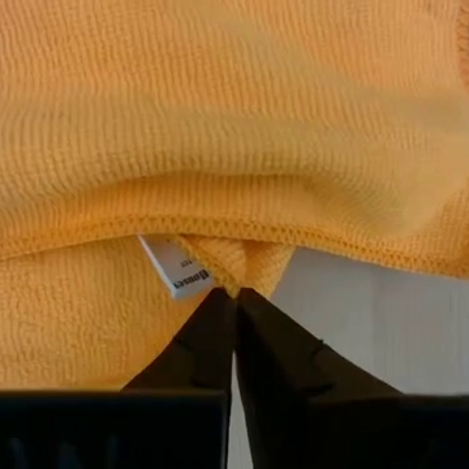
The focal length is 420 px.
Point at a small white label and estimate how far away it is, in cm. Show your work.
Pixel: (172, 266)
Endpoints: (161, 234), (197, 293)
Apparent size = sqrt((197 - 161)**2 + (293 - 234)**2) = 69 px
True size ~ 1.8 cm
Distance from the camera = focal length * true size / apparent size = 420 * 1.8 / 69 = 11.0 cm
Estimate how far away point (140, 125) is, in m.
0.100
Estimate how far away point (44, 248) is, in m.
0.107
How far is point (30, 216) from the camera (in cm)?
10.4
